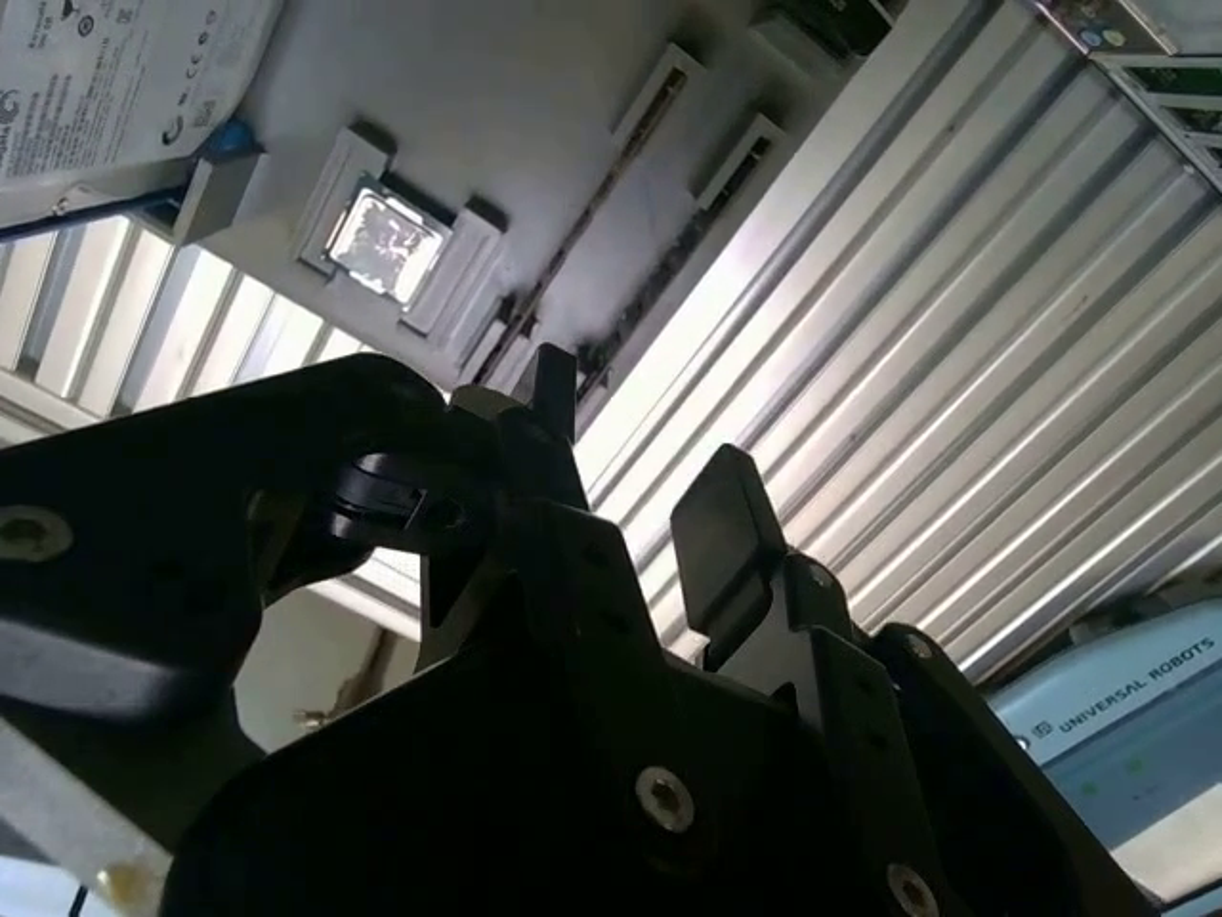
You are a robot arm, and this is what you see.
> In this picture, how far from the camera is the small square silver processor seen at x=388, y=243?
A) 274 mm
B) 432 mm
A) 274 mm
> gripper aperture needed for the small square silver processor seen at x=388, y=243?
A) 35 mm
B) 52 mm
A) 35 mm
